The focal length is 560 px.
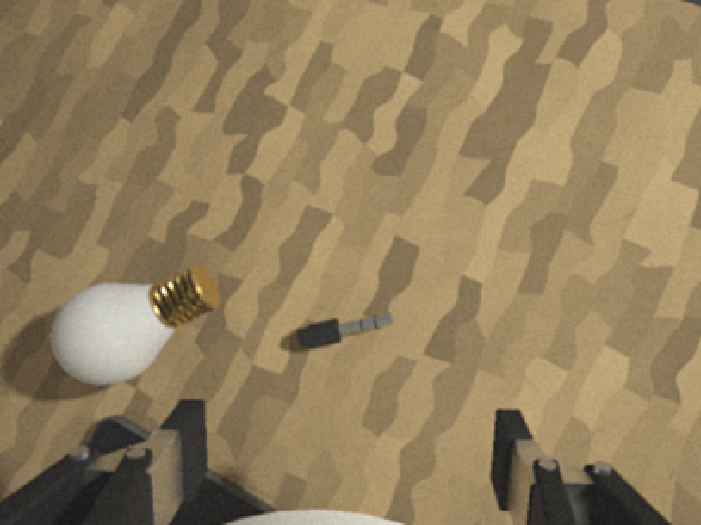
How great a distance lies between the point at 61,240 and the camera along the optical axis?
1.151 feet

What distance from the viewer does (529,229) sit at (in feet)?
0.968

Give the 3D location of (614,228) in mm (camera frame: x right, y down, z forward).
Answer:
(139, -18, 286)

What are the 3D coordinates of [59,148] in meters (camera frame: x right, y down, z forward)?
(-0.179, -0.070, 0.362)

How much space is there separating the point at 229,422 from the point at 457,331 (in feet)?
0.434

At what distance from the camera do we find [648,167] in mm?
288

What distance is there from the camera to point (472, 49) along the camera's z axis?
0.318m

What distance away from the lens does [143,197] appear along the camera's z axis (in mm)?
345

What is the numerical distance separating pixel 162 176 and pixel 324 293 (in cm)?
12.3

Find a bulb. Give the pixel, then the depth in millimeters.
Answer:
(126, 324), 284 millimeters

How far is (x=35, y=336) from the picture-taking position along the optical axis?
0.344m

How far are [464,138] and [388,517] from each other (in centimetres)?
20.5

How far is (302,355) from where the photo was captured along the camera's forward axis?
0.309 m

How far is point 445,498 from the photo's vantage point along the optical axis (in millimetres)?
282

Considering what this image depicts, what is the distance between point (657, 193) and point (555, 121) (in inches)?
2.61

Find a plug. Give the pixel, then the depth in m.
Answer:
[336,329], 0.297 m
